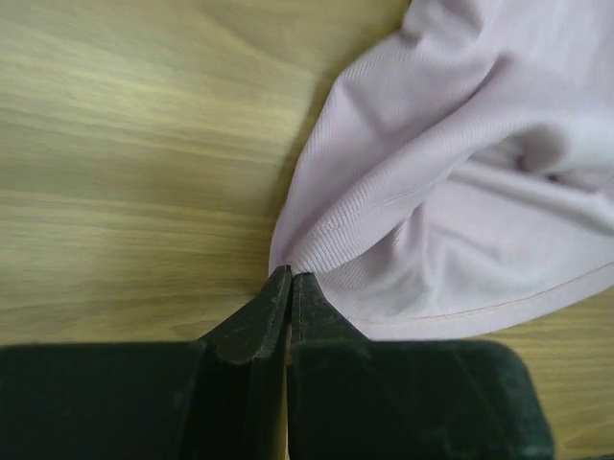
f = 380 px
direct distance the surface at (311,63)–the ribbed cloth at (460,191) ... 10.4 cm
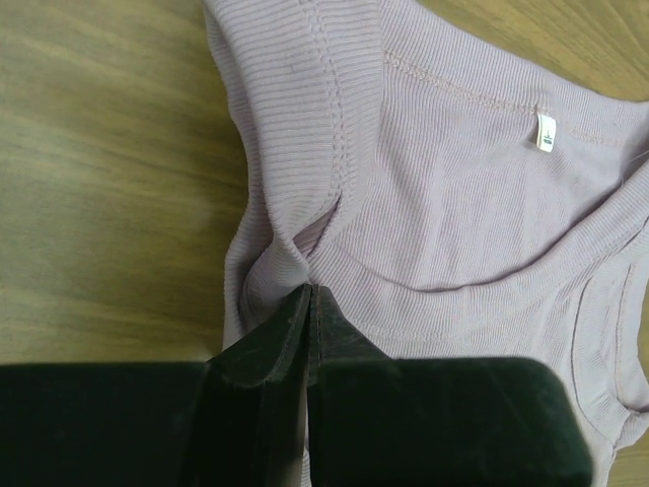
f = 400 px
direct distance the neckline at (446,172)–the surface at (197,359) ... 12.4 cm
